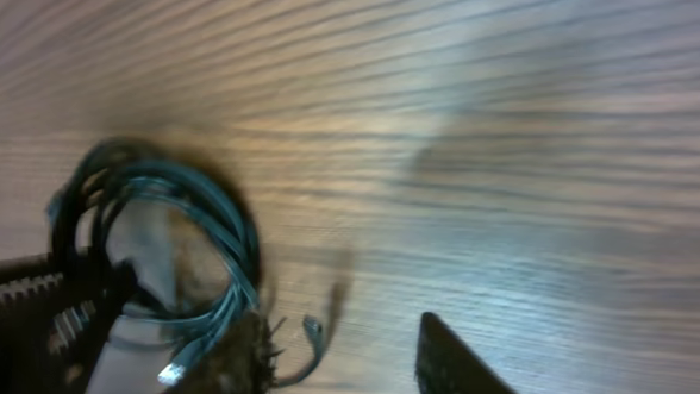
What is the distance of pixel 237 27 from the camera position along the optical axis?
195 millimetres

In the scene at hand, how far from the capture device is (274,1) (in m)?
0.18

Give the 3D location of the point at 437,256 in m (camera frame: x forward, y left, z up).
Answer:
(0.193, -0.044, -0.030)

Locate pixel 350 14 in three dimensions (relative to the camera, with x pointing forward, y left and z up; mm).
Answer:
(172, 0, 82)

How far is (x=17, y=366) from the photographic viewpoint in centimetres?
16.3

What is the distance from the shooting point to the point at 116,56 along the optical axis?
0.757ft

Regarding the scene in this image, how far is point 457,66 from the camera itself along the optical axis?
0.16 metres

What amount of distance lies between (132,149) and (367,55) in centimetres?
17.0

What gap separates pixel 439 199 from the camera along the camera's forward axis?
183 millimetres

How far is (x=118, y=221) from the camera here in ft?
0.91

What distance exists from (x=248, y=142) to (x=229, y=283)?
0.09 m

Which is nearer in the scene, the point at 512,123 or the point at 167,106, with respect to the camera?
the point at 512,123

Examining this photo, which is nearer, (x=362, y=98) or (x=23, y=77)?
(x=362, y=98)

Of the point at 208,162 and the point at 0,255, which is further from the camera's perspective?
the point at 0,255

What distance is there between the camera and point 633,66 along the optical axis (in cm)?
14.0

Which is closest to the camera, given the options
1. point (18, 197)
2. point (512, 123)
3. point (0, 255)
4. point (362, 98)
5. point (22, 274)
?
point (512, 123)

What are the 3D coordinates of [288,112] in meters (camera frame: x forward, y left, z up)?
(0.199, 0.032, 0.044)

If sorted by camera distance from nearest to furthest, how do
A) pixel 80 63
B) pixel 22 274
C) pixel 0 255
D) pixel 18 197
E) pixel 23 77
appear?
pixel 22 274
pixel 80 63
pixel 23 77
pixel 18 197
pixel 0 255

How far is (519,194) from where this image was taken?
0.17m

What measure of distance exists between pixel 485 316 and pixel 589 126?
3.98 inches

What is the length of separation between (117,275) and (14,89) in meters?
0.17

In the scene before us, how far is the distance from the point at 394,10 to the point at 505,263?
126mm

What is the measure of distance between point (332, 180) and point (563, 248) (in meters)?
0.11
